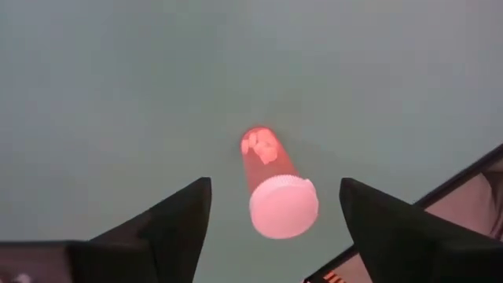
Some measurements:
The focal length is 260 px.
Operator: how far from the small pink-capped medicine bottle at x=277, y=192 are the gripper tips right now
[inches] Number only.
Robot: 0.9
